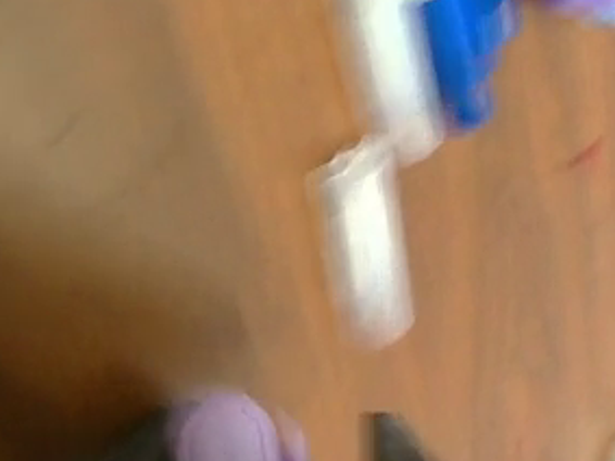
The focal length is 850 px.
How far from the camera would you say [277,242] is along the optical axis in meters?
0.155

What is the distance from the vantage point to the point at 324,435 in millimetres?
182

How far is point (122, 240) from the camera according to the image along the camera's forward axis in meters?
0.131

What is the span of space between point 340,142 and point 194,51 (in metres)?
0.038

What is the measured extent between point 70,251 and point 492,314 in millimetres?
129

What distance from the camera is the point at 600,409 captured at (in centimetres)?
30.0

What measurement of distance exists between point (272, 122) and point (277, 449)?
0.061 m

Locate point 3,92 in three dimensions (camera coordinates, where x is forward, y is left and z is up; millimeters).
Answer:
(111, 39, 18)

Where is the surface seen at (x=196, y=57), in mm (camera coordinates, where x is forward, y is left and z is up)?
(131, 17, 26)

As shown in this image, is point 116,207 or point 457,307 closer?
point 116,207

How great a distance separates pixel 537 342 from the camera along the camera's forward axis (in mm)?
246

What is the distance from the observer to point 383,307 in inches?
7.22

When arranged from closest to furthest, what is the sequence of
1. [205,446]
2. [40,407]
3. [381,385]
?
[205,446]
[40,407]
[381,385]

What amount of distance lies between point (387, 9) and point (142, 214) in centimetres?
5.7

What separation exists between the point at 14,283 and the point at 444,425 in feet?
0.438

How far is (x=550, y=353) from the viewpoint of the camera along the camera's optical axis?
25.5cm

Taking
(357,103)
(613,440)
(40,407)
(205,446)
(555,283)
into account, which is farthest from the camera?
(613,440)

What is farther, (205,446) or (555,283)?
(555,283)

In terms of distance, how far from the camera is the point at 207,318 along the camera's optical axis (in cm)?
14.8

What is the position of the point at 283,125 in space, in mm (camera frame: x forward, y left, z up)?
(148, 4, 18)

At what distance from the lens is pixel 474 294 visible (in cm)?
21.2

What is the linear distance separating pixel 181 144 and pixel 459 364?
111mm

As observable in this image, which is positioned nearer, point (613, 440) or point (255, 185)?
point (255, 185)
